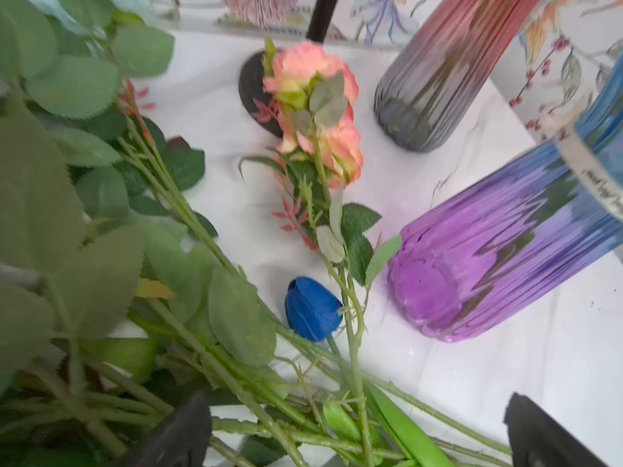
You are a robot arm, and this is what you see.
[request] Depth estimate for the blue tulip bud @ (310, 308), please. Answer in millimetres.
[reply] About 204 mm
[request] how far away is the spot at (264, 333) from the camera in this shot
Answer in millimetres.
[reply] About 195 mm
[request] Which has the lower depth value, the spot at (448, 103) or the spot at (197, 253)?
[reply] The spot at (197, 253)
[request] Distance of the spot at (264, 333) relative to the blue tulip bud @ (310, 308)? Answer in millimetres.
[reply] About 31 mm
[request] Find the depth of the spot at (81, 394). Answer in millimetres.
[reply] About 144 mm
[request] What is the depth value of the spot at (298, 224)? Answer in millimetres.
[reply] About 226 mm
